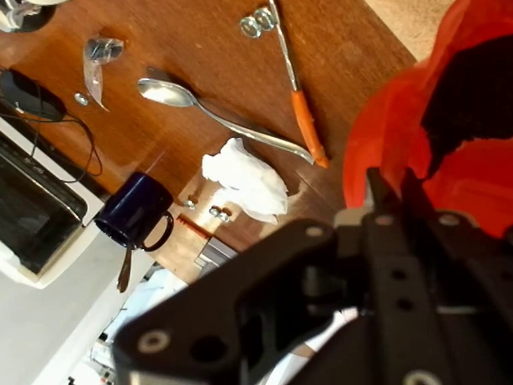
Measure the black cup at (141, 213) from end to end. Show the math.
True size ≈ 11.0 cm
Edges: (119, 243), (162, 186)
Apparent size = √((162 - 119)² + (243 - 186)²) = 71 px
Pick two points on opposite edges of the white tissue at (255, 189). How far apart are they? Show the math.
True size ≈ 10.7 cm
Edges: (217, 154), (281, 214)
Apparent size = √((281 - 217)² + (214 - 154)²) = 88 px
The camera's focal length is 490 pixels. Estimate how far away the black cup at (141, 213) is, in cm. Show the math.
Depth = focal length × true size / apparent size = 490 × 11.0 / 71 = 75.9 cm
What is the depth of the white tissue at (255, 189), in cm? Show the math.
Depth = focal length × true size / apparent size = 490 × 10.7 / 88 = 59.6 cm
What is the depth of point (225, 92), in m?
0.503
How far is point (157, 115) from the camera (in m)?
0.619
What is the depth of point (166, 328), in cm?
8.8
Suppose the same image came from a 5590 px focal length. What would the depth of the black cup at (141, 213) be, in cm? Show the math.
Depth = focal length × true size / apparent size = 5590 × 11.0 / 71 = 866.1 cm
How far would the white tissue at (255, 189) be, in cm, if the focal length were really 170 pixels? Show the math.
Depth = focal length × true size / apparent size = 170 × 10.7 / 88 = 20.7 cm
